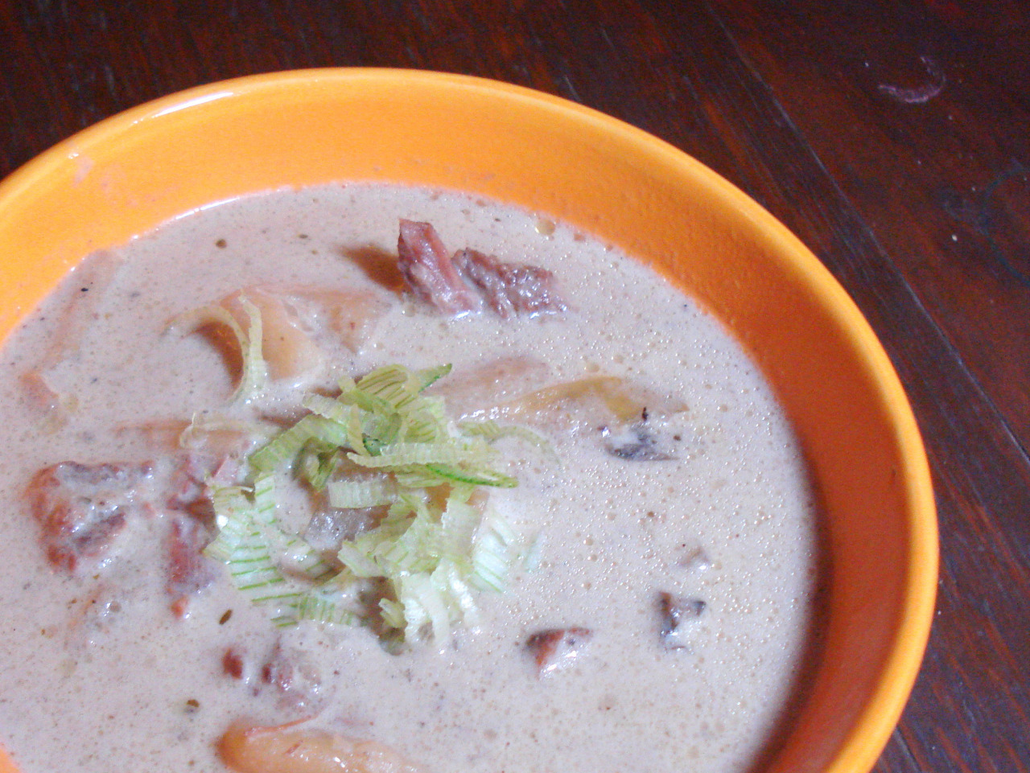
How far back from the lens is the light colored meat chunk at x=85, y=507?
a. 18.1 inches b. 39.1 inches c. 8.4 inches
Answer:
c. 8.4 inches
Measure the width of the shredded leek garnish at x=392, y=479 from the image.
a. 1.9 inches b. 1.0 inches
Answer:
a. 1.9 inches
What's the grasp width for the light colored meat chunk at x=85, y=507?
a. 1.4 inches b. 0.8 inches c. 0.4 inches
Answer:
b. 0.8 inches
